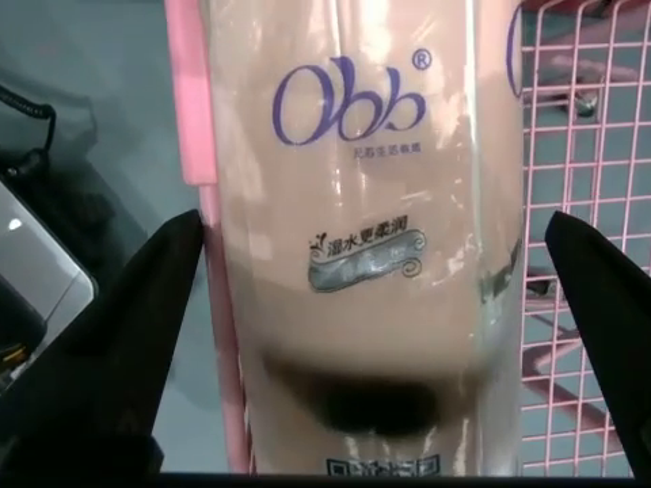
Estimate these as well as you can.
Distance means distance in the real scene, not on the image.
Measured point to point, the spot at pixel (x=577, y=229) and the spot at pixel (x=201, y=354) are 81.4 cm apart.
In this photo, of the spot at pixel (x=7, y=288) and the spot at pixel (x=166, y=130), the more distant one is the spot at pixel (x=166, y=130).
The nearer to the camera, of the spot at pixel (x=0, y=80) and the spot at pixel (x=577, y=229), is the spot at pixel (x=577, y=229).
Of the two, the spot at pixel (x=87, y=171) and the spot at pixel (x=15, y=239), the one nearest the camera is the spot at pixel (x=15, y=239).
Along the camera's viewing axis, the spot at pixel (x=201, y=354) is 84.2 cm out.
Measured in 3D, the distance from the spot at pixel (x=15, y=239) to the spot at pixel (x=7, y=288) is 6.9 cm.
